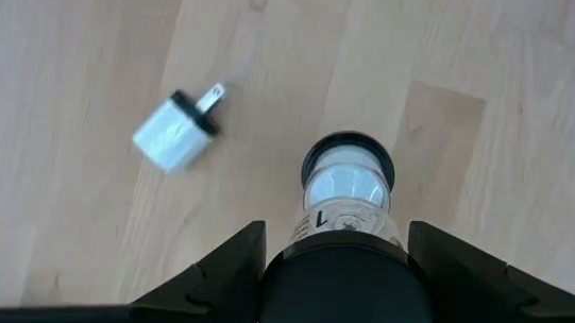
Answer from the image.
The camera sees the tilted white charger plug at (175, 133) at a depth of 16.7 cm.
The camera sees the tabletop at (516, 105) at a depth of 19.5 cm.
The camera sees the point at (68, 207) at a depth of 19.7 cm.
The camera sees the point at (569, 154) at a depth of 19.5 cm.
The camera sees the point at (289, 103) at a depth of 19.6 cm.
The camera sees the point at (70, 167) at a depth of 19.7 cm.
